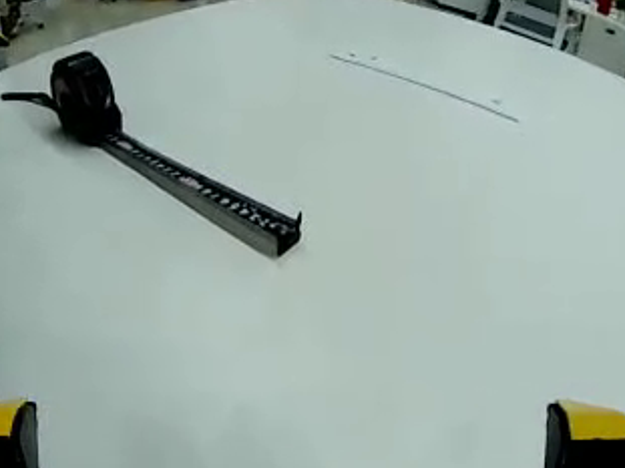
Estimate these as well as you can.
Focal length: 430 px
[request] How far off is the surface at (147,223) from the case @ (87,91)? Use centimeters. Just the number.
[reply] 16.5
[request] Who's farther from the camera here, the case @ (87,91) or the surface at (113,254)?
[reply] case @ (87,91)
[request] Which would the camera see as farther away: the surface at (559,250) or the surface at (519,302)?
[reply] surface at (559,250)
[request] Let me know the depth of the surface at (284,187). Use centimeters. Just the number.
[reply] 36.0
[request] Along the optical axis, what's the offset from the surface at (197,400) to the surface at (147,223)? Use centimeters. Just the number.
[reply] 9.9
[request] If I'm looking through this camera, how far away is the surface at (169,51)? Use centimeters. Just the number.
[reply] 62.0
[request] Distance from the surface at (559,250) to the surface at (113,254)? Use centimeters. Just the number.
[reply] 36.2
